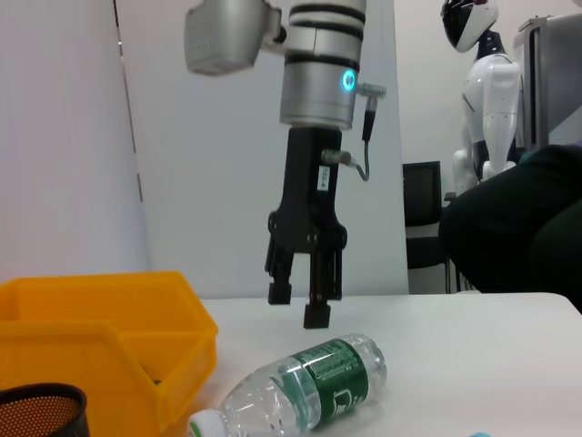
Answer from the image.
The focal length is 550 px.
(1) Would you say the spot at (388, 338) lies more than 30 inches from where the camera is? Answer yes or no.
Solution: No.
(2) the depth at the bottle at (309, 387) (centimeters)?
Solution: 43.7 centimeters, roughly.
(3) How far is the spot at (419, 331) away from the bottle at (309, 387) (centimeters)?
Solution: Around 25.6 centimeters.
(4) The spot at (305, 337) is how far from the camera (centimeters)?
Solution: About 66.3 centimeters.
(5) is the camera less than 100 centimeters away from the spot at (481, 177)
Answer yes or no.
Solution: No.
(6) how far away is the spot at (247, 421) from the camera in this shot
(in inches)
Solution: The depth is 16.2 inches.
